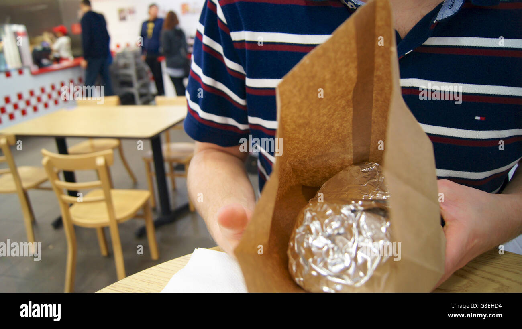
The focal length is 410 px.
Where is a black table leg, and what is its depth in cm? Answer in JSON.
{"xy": [162, 189], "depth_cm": 294.0}
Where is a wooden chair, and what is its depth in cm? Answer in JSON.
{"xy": [97, 206], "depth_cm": 235.1}
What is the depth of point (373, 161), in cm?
73.2
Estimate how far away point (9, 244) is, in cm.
289.6
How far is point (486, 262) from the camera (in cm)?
80.3
